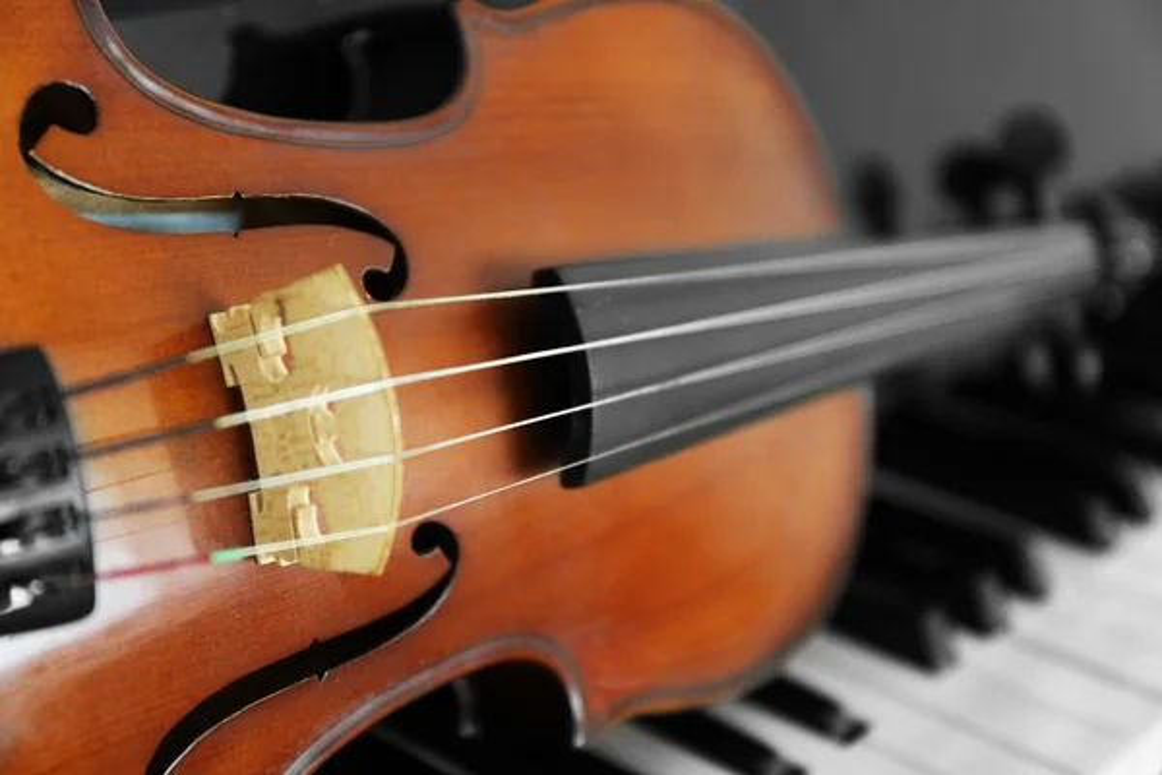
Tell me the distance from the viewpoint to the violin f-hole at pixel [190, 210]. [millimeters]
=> About 307 millimeters.
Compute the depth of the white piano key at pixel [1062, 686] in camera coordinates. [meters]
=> 0.422 meters or so.
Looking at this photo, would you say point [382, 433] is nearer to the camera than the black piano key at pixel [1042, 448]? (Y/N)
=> Y.
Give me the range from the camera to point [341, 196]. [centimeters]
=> Maybe 32.6 centimeters.
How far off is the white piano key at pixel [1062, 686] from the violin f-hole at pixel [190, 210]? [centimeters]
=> 23.8 centimeters
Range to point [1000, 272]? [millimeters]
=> Somewhere near 469 millimeters.
